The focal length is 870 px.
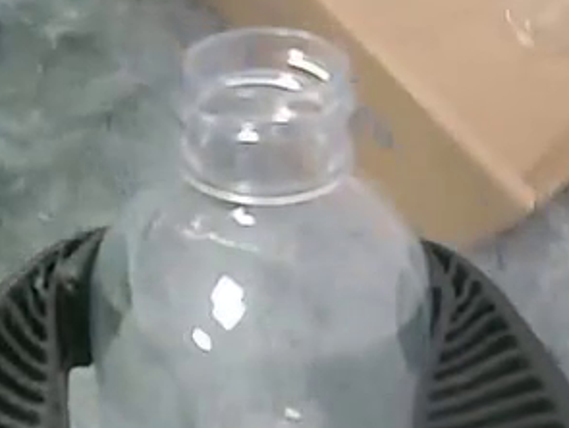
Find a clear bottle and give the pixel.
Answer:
[261,232]

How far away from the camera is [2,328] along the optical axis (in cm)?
10.7

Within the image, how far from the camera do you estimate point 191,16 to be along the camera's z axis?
0.282 m

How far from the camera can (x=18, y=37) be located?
10.49 inches

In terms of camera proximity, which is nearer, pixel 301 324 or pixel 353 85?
pixel 301 324

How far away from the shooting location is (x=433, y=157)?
9.22 inches

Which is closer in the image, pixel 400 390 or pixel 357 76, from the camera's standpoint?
pixel 400 390

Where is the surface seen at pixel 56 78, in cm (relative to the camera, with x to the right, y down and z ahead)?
(-7.1, -4.2, 26.5)

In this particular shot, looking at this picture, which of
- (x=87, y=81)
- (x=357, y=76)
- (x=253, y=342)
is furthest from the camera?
(x=87, y=81)

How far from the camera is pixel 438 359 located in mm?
110

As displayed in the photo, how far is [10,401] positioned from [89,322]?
0.026 meters

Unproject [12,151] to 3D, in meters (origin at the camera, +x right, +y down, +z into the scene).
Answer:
(-0.080, -0.018, 0.254)

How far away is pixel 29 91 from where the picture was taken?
261mm

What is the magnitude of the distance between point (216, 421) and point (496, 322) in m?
0.038

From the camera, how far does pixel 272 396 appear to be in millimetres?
115

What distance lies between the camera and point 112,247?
124mm

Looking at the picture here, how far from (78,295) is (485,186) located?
0.436 feet

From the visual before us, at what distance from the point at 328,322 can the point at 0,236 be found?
0.518 ft
